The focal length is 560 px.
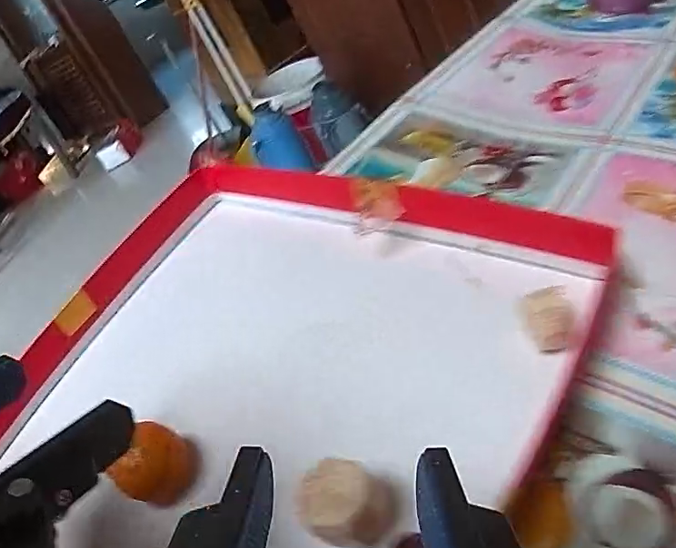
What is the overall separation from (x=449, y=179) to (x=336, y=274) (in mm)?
92

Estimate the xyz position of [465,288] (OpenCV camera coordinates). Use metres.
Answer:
(0.056, 0.006, 0.240)

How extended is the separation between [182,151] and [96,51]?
3.848 feet

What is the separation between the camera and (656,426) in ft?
0.540

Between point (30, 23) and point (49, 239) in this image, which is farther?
point (30, 23)

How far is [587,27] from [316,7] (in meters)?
1.325

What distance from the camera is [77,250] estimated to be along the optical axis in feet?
8.118

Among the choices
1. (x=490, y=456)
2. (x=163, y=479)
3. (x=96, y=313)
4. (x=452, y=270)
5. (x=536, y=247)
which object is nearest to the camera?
(x=490, y=456)

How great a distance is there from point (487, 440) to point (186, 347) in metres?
0.161

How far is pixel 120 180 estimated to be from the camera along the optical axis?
9.643 ft

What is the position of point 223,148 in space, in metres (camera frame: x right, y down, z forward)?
(-0.483, -0.535, 2.296)

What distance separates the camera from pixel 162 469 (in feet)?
0.660

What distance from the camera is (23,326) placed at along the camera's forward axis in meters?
2.177

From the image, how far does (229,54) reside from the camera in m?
2.020

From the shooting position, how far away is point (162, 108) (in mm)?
3591

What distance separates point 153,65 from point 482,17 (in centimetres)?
312.7

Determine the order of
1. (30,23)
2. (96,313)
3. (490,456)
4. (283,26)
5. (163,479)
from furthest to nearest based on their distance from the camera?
(30,23), (283,26), (96,313), (163,479), (490,456)

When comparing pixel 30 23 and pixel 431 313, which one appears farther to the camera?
pixel 30 23

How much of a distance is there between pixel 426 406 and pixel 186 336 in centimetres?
13.9

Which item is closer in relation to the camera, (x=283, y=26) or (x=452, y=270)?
(x=452, y=270)

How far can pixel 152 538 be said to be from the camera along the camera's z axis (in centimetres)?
20.0

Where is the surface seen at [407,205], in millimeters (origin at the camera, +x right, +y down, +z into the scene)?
(33, -33, 266)

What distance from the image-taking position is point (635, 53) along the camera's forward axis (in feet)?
1.133
